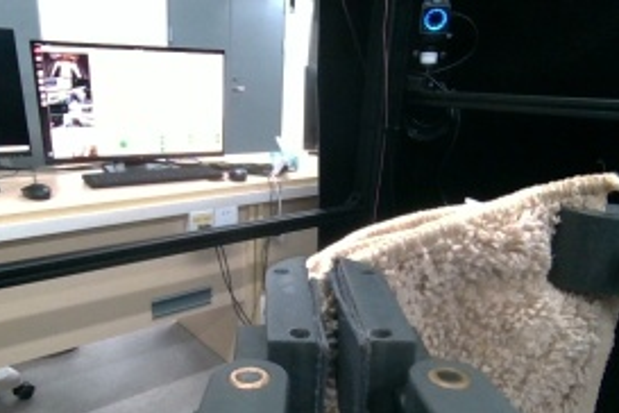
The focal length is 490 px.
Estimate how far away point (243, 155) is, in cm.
205.7
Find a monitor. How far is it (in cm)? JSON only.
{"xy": [128, 96], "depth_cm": 157.8}
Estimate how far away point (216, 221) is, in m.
1.501
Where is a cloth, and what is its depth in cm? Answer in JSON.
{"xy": [461, 255], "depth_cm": 13.2}
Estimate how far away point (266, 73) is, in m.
4.541
